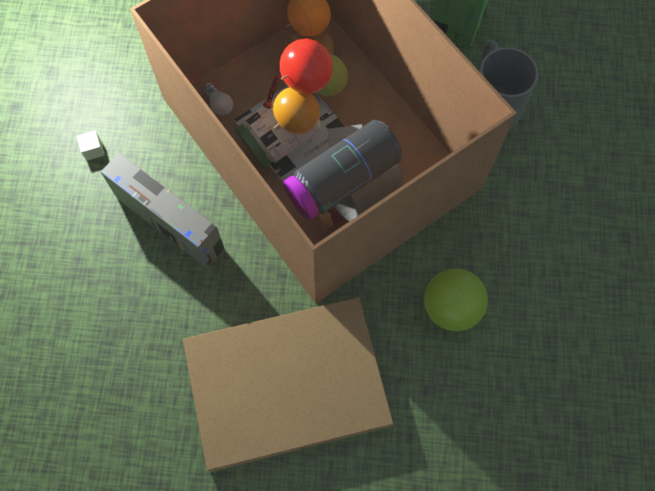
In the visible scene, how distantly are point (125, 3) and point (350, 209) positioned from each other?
528 mm

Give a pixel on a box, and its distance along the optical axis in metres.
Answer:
(164, 210), 1.035 metres

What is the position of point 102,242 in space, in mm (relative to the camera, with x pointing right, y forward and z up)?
(-320, 1115, 4)

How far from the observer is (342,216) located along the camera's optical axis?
3.472 ft

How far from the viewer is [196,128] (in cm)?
108.8

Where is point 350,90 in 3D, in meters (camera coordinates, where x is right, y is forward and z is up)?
(0.034, 1.198, 0.238)

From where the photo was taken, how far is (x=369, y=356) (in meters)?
1.030

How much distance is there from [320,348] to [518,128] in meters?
0.456

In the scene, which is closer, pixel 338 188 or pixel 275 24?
pixel 338 188

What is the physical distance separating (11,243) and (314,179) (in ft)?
1.564

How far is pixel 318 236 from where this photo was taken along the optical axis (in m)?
1.116

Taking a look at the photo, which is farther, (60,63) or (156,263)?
(60,63)

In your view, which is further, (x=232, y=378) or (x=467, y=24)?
(x=467, y=24)

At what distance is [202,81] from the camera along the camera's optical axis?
1.203 m

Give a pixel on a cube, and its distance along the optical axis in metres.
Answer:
(90, 146), 1.136 metres

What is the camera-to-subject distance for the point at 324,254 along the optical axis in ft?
3.021

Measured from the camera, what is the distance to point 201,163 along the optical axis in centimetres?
115.8

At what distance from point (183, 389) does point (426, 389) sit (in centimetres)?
32.4

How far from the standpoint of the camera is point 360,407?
1.007m
